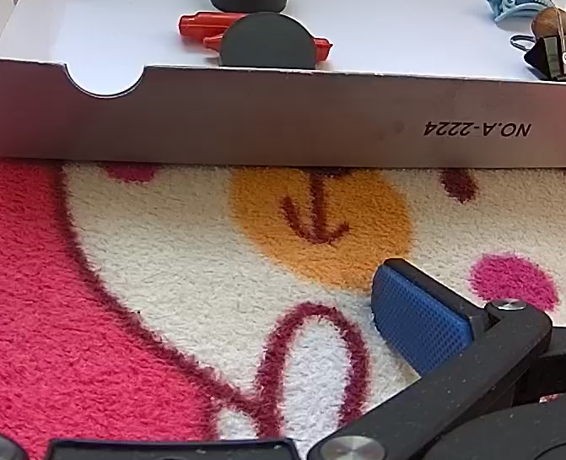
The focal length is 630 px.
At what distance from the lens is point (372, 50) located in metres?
0.24

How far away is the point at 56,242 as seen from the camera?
157 mm

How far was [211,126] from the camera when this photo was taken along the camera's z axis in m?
0.17

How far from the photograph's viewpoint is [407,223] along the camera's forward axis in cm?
18.0

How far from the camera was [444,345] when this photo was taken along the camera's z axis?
0.11m

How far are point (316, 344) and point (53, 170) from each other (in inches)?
3.56

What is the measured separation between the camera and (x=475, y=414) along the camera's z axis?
78mm

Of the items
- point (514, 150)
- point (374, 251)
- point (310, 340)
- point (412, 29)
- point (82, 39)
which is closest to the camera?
point (310, 340)

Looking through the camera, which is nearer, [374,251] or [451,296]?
[451,296]

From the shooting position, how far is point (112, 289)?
0.15 meters

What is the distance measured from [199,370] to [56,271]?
0.148 feet

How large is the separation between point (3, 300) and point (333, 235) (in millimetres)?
88

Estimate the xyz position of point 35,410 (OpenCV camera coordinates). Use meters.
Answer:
(-0.051, 0.041, 0.125)

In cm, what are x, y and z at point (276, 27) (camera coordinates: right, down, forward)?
(-0.1, -6.9, 20.9)

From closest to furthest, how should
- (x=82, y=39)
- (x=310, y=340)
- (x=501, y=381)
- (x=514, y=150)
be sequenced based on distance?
(x=501, y=381), (x=310, y=340), (x=514, y=150), (x=82, y=39)

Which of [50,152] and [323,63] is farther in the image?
[323,63]

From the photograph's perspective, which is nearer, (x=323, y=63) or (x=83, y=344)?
(x=83, y=344)

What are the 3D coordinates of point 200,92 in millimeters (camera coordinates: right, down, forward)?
(-22, -36, 162)

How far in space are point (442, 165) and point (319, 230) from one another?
0.161 ft

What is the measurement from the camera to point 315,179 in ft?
0.61

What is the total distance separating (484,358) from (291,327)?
0.229 ft

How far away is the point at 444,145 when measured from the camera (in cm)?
18.7

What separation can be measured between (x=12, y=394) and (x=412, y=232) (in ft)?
0.37
